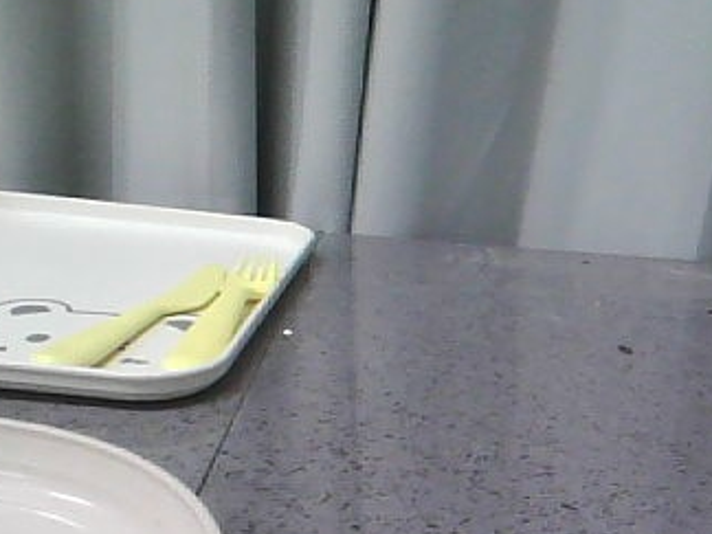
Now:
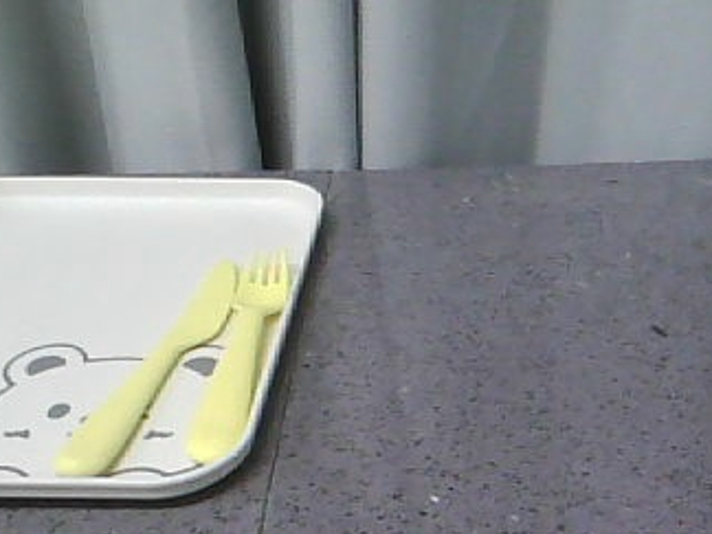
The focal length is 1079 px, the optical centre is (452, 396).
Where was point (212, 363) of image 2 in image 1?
[190, 324]
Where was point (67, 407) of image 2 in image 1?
[46, 336]
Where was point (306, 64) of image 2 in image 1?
[312, 129]
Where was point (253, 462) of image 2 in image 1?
[226, 387]
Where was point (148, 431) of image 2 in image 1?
[124, 358]
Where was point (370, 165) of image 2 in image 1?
[359, 231]
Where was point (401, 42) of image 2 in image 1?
[401, 118]
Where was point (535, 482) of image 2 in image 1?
[500, 427]
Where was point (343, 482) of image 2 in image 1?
[313, 411]
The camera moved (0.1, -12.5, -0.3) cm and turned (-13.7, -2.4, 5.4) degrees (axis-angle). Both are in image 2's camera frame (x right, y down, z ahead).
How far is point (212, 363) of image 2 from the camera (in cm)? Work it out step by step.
Same point in image 1: (190, 324)
Lens distortion: small
With the camera's turn undone = (190, 324) rotated by (13.7, 2.4, -5.4) degrees = (209, 82)
Shift in y = 82 - 363 = -281 px
Pixels from centre = 82 - 396 = -314 px
Depth = (focal length * move down - pixels from centre * move ahead) / shift = (1079 * (-12.5) - (-314) * (-0.3)) / (-281) = (-13487.5 - 94.2) / (-281) = -13581.7 / (-281) = 48.3 cm
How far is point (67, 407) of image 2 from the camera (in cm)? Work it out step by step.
Same point in image 1: (46, 336)
Lens distortion: small
With the camera's turn undone = (46, 336) rotated by (13.7, 2.4, -5.4) degrees = (66, 110)
Shift in y = 110 - 407 = -297 px
Pixels from centre = 110 - 396 = -286 px
Depth = (focal length * move down - pixels from centre * move ahead) / shift = (1079 * (-12.5) - (-286) * (-0.3)) / (-297) = (-13487.5 - 85.8) / (-297) = -13573.3 / (-297) = 45.7 cm
